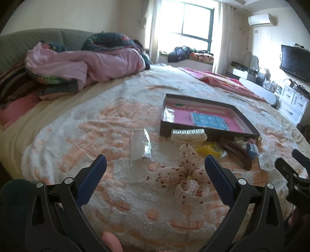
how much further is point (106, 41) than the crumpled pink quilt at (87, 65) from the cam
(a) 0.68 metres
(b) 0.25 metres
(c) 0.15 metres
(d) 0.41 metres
d
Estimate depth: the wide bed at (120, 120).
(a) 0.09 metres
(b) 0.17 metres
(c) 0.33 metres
c
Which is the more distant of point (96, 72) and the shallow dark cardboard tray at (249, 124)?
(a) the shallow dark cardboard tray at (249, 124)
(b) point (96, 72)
b
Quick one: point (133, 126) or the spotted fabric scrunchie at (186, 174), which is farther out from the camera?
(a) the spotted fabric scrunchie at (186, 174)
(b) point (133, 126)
b
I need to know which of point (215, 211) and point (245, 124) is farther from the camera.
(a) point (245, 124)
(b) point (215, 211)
a
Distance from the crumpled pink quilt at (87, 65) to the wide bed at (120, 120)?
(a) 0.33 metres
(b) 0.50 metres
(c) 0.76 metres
b
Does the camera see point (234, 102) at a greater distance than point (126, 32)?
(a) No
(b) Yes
a
